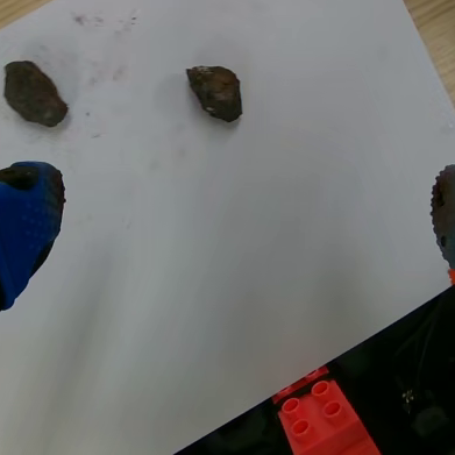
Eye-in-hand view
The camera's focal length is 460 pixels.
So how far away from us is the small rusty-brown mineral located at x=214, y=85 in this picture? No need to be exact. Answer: About 19 centimetres from the camera.
